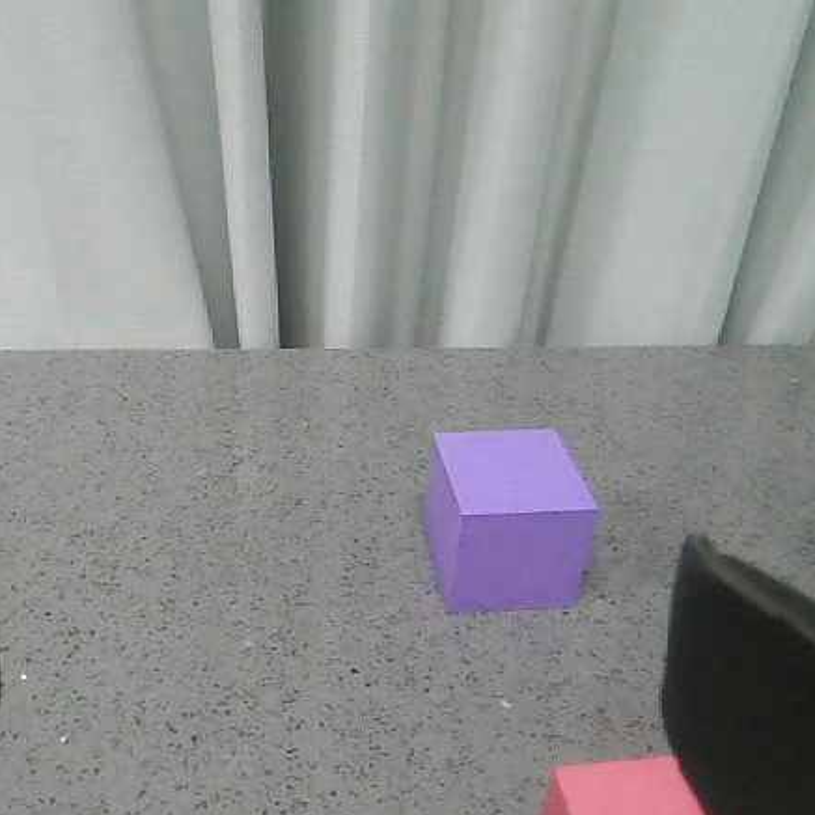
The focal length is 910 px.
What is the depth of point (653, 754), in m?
0.360
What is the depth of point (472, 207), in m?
0.587
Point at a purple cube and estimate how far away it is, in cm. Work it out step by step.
Location: (508, 504)
Endpoints: (509, 432), (515, 607)
Size in pixels = √((515 - 509)² + (607 - 432)²) = 175 px
Actual size ≈ 8.1 cm
Depth = focal length × actual size / size in pixels = 910 × 8.1 / 175 = 42.1 cm
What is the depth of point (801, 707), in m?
0.077
